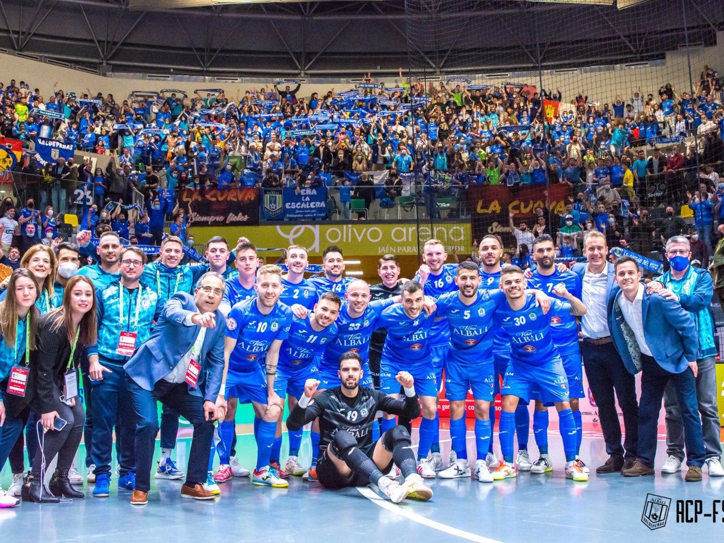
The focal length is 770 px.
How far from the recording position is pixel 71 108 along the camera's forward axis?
26323mm

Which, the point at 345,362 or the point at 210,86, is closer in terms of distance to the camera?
the point at 345,362

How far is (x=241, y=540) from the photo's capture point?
5007 mm

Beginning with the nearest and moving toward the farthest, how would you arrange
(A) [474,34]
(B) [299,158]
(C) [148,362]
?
(C) [148,362], (B) [299,158], (A) [474,34]

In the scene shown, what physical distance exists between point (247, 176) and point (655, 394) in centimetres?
1578

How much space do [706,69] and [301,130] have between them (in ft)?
44.7

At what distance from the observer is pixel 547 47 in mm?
30604

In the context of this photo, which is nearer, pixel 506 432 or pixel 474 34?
pixel 506 432

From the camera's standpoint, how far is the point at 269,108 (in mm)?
28368

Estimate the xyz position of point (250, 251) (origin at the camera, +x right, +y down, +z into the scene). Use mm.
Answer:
(-1168, -212, 8065)

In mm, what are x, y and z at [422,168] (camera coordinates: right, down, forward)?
(1684, -2892, 21552)

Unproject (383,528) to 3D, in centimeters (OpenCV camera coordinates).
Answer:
(15, 179, 533)

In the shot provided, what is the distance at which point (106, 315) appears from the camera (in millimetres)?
6872

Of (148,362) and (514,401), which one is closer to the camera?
(148,362)

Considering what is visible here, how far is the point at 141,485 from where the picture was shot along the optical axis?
6.23 m

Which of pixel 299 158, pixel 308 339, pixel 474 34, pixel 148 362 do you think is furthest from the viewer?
pixel 474 34

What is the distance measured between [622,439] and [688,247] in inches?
171

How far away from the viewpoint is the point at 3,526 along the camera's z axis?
212 inches

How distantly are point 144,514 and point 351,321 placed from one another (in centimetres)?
273

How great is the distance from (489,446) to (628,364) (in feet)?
5.51

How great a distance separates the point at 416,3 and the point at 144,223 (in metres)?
12.1

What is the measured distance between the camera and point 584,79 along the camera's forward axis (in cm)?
2923

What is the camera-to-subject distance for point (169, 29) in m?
32.4
